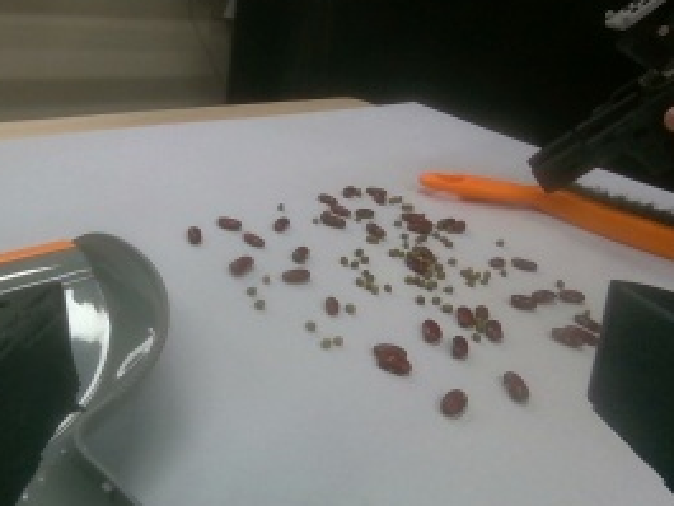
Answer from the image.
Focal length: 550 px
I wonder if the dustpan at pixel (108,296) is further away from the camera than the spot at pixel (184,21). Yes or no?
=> No.
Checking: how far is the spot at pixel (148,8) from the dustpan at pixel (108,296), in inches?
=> Approximately 60 inches.
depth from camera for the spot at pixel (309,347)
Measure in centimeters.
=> Approximately 25 centimeters.
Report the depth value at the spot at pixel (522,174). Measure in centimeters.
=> Approximately 56 centimeters.
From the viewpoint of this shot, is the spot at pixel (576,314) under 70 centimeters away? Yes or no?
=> Yes.
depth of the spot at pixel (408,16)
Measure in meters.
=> Approximately 1.22 meters.
